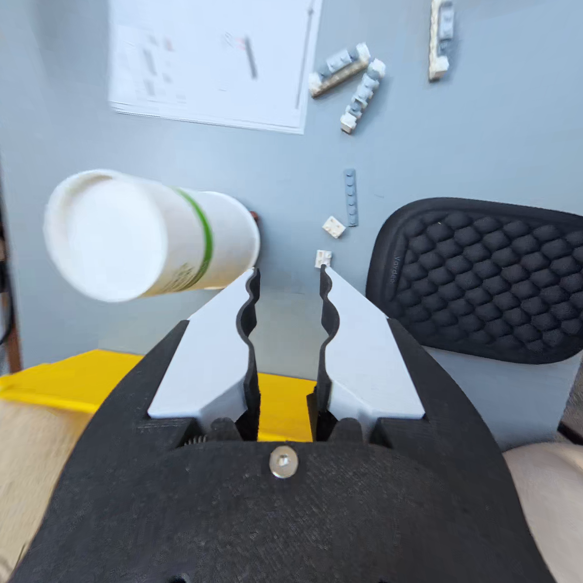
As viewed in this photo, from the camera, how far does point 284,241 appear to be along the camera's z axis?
0.760ft

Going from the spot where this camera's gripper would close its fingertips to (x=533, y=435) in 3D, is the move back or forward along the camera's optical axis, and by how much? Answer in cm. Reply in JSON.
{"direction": "forward", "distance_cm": 7.9}

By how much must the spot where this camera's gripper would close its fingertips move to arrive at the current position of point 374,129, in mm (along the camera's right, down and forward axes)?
(70, -121, 52)

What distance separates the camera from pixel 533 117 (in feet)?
0.623

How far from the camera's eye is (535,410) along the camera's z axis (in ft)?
0.749

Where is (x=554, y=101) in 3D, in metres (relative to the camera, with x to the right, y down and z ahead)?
(0.200, -0.145, 0.186)

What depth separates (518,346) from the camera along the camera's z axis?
0.203 meters

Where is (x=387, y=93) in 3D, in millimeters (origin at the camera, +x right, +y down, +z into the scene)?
(78, -160, 199)

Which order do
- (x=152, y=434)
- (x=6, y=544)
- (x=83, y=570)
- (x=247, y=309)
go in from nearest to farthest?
1. (x=83, y=570)
2. (x=152, y=434)
3. (x=247, y=309)
4. (x=6, y=544)

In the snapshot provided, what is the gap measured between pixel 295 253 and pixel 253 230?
0.150ft

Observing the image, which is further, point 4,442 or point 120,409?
point 4,442

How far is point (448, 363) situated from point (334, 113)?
248mm

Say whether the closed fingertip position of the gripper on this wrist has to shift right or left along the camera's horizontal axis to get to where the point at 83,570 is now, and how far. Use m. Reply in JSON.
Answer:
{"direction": "left", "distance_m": 0.032}

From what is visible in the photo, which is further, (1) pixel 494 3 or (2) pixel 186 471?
(1) pixel 494 3

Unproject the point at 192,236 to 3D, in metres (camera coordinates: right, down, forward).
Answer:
(-0.054, -0.030, 0.133)

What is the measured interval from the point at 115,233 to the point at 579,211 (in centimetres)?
32.8

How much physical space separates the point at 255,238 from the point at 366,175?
11.1cm

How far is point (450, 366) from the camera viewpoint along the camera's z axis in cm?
23.3

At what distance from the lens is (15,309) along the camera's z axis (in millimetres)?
287

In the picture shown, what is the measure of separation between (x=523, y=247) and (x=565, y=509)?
0.199m

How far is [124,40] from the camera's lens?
0.213 m

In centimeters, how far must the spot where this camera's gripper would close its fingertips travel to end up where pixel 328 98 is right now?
15.9

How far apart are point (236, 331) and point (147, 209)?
0.073m

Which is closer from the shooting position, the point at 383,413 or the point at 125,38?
the point at 383,413

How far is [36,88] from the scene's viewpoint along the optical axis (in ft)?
0.758

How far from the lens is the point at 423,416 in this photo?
0.062m

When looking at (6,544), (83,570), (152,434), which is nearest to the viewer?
(83,570)
